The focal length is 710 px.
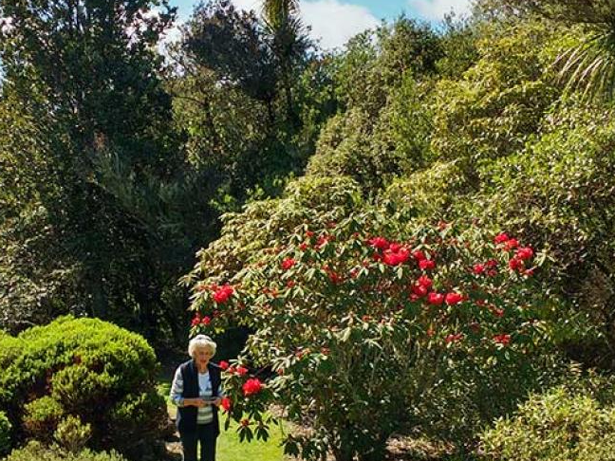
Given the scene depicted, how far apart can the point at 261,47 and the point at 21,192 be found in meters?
8.60

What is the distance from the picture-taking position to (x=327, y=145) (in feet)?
62.6

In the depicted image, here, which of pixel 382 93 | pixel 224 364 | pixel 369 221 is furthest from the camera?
pixel 382 93

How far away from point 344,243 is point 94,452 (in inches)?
146

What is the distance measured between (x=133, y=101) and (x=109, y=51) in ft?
4.65

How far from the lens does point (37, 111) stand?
17.6 m

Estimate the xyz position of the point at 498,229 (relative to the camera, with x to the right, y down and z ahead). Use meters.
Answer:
(2.70, 0.00, 10.80)

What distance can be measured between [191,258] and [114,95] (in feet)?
15.2

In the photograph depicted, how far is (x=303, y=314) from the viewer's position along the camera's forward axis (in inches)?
308

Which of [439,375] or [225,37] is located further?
[225,37]

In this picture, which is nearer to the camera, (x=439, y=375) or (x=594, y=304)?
(x=439, y=375)

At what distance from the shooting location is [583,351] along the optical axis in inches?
440

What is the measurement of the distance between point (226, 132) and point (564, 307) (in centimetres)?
1391

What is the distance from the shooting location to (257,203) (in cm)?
1153

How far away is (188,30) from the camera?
2212 centimetres

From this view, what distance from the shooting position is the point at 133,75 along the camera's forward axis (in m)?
18.2

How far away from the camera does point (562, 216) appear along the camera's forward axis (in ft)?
34.4

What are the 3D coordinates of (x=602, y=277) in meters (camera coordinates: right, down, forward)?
(4.26, 0.72, 11.17)

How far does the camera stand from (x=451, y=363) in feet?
26.4

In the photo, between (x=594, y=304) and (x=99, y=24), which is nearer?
(x=594, y=304)

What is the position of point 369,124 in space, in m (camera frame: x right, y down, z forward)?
(1.52, -2.69, 18.97)

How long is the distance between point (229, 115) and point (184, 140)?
7.97 ft

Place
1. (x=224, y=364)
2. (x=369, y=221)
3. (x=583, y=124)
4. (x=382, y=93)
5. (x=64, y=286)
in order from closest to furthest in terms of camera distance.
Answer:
1. (x=224, y=364)
2. (x=369, y=221)
3. (x=583, y=124)
4. (x=64, y=286)
5. (x=382, y=93)
